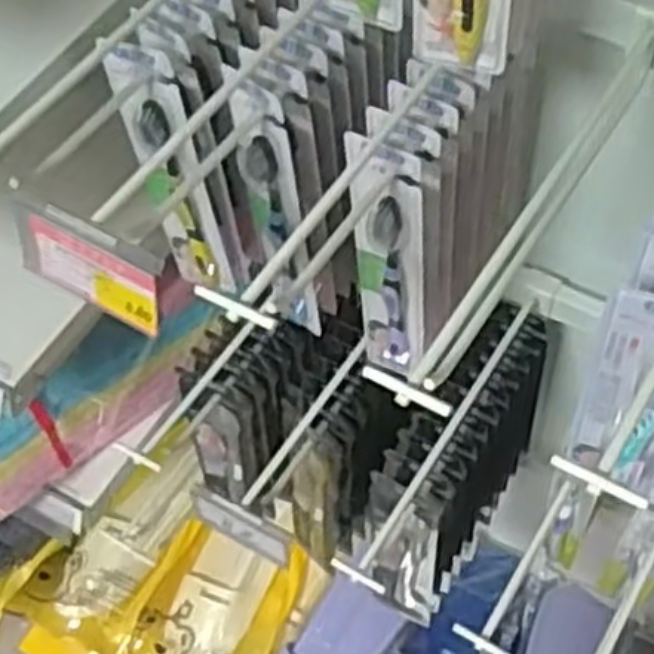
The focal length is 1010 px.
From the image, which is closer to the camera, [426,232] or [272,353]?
[426,232]

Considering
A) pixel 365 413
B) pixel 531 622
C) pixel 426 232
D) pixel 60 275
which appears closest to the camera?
pixel 60 275

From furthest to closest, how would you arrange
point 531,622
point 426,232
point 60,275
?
point 531,622 > point 426,232 > point 60,275

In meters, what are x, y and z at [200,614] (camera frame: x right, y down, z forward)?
(-0.160, 0.368, 1.272)

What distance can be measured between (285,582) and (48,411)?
502mm

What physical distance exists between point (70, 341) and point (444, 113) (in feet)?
1.322

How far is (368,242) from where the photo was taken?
58.5 centimetres

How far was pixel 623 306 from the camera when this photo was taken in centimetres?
47.9

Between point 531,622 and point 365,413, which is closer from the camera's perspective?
point 365,413

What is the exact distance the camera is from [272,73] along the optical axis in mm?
565

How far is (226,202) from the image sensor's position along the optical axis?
698mm

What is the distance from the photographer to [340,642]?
4.054 ft

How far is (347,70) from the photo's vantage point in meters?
0.608

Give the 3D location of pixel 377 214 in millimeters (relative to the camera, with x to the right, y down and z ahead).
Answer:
(28, -61, 560)

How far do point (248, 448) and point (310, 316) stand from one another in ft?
0.572

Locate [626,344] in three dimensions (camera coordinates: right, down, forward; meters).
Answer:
(0.152, 0.009, 0.503)

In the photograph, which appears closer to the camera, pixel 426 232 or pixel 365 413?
pixel 426 232

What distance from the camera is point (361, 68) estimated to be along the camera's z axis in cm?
61.3

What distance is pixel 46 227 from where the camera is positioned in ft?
1.565

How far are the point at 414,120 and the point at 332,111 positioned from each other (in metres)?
0.073

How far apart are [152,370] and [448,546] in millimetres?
332

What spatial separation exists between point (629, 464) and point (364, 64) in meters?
0.282

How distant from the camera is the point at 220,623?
4.152 ft
